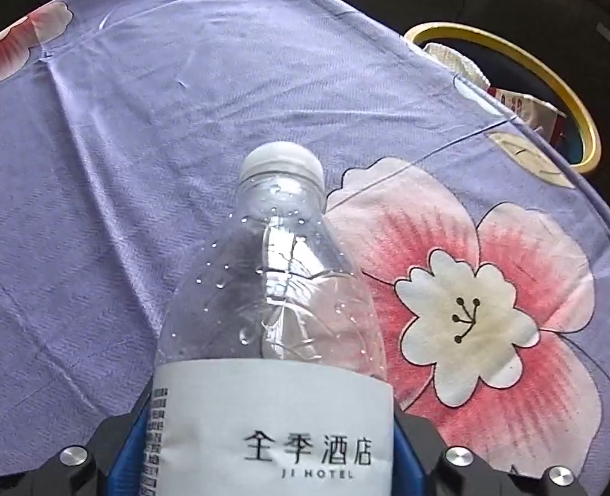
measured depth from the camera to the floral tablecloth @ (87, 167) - 165 millimetres
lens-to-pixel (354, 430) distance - 69 millimetres
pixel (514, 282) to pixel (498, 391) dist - 50 millimetres
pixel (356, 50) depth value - 226 millimetres
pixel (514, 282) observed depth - 150 millimetres
